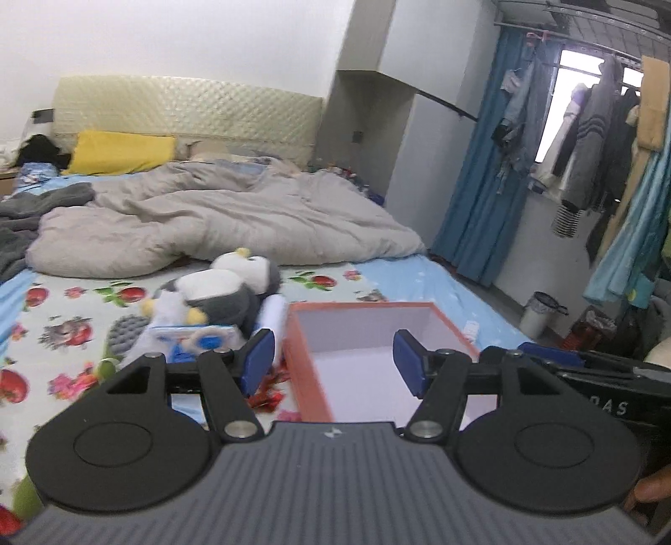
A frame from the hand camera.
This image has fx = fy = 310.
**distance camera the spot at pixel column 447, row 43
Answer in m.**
1.67

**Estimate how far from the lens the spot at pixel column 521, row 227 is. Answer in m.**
2.19

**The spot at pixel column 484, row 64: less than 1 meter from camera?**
no

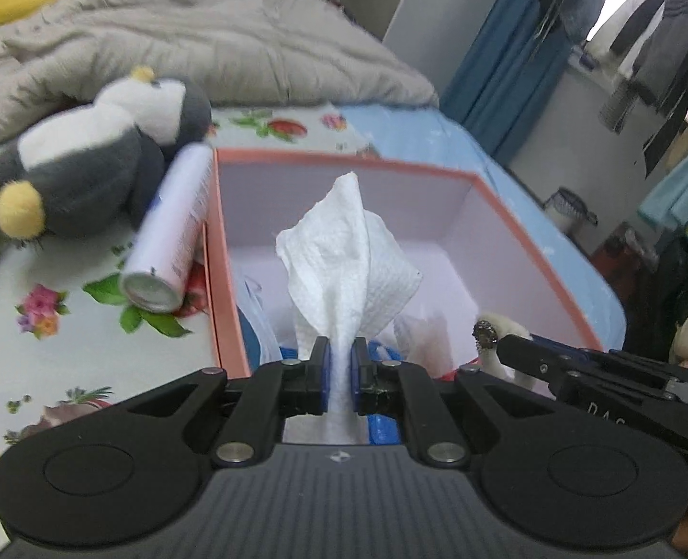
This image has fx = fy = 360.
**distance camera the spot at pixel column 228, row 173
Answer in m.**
0.28

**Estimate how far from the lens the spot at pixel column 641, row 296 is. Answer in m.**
1.21

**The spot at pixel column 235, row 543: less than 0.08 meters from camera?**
yes

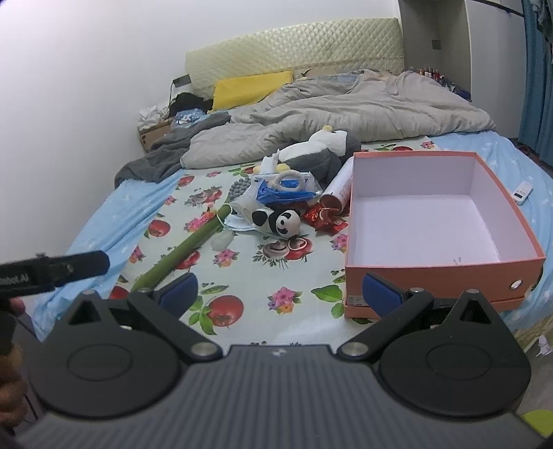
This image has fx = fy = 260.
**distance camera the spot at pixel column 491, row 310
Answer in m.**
0.06

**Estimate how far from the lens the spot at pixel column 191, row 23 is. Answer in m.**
1.61

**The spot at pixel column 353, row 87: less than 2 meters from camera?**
yes

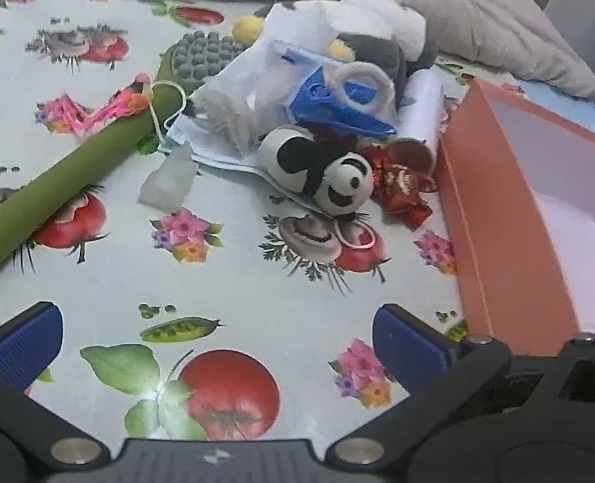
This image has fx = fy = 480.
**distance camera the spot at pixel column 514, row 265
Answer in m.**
0.38

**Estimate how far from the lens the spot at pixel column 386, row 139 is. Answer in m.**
0.48

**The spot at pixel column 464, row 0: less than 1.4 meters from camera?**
yes

